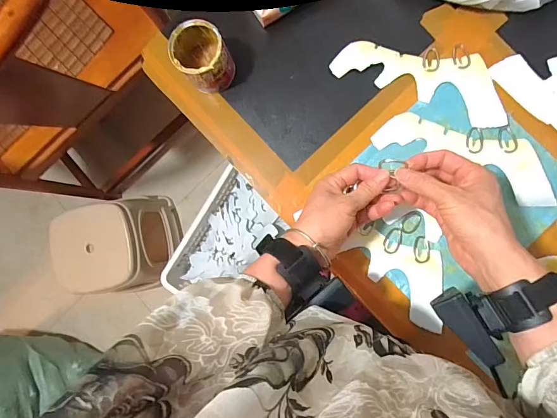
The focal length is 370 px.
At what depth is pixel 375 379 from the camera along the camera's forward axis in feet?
0.83

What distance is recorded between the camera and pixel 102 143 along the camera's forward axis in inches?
47.66

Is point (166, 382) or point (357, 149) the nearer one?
point (166, 382)

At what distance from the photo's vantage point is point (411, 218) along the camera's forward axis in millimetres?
468

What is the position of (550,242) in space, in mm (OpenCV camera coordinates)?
(327, 40, 448)

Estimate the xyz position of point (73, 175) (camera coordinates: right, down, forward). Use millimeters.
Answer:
(-621, -103, 1134)

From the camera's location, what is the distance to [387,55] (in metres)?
0.47

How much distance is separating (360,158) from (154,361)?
0.34m

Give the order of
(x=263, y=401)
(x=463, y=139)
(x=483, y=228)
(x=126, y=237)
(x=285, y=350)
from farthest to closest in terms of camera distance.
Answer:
(x=126, y=237) > (x=463, y=139) > (x=483, y=228) > (x=285, y=350) > (x=263, y=401)

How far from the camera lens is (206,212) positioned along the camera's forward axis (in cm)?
105.0

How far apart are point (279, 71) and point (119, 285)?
2.487 ft

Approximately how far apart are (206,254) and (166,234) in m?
0.17

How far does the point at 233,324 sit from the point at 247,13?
0.41m

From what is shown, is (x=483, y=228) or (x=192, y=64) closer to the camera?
(x=483, y=228)

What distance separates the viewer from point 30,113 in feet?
2.87

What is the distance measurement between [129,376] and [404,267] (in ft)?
1.12

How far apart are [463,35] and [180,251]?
2.749ft

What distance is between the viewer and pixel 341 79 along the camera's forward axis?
19.00 inches

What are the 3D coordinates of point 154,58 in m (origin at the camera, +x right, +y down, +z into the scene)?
(-0.170, -0.207, 0.513)

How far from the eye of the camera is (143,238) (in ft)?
3.46

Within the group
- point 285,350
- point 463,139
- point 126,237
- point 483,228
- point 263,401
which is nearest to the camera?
point 263,401

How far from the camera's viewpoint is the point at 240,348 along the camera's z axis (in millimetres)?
295
